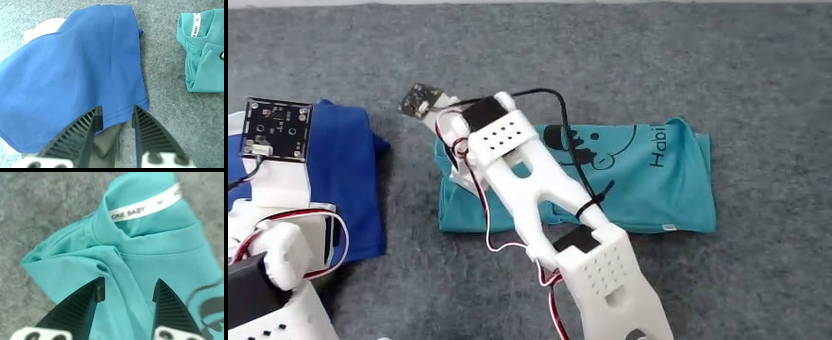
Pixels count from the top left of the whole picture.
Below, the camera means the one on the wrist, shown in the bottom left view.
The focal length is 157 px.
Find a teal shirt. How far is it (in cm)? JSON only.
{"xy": [150, 252], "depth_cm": 12.7}
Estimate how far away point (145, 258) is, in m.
0.13
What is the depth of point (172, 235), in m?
0.12
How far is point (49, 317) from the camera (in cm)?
8.2
